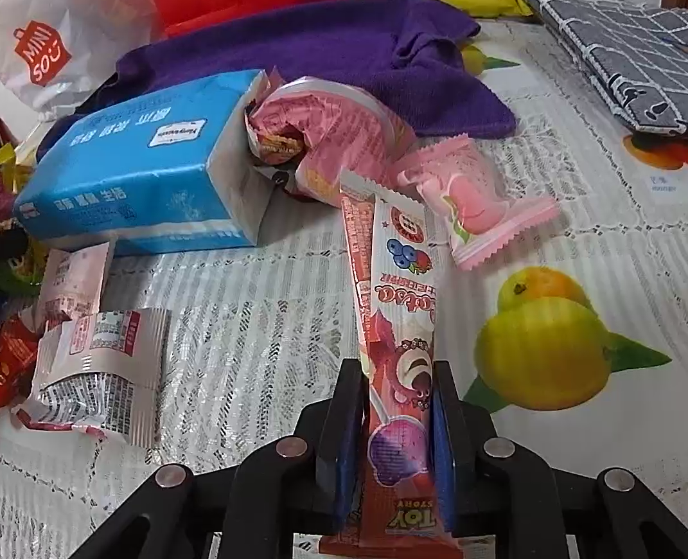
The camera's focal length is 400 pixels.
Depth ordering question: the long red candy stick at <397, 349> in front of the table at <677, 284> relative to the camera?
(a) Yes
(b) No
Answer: a
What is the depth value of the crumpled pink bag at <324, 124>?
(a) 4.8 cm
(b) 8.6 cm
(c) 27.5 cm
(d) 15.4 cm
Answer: d
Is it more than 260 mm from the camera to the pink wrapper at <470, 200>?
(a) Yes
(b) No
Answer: b
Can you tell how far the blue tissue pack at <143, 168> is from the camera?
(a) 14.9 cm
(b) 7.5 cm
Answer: a
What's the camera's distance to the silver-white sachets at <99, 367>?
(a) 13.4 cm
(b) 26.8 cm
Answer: a
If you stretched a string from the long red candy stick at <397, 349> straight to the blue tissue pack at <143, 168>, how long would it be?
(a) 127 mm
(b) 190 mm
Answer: a
